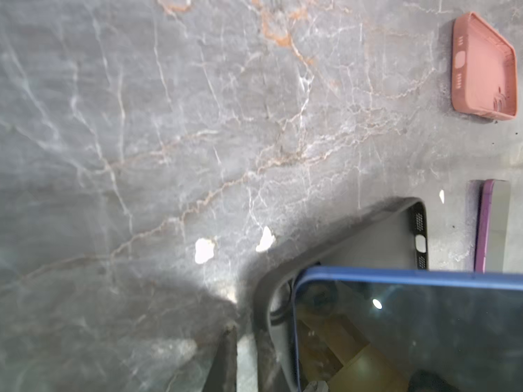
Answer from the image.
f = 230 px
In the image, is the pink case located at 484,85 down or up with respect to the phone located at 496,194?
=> up
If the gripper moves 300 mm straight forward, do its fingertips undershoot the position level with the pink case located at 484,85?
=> No.
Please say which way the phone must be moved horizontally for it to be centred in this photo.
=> left
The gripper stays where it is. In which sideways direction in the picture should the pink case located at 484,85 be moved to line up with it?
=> left
